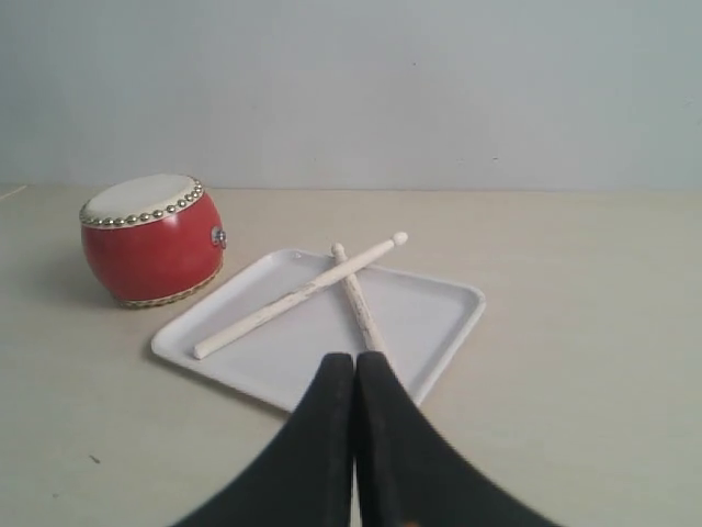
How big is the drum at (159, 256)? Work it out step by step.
True span ≈ 14.6 cm
Edge pixels: (134, 179), (174, 301)
Apparent span = √((174 − 134)² + (301 − 179)²) = 128 px
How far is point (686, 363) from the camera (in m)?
0.393
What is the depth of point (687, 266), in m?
0.499
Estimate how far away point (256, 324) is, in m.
0.498
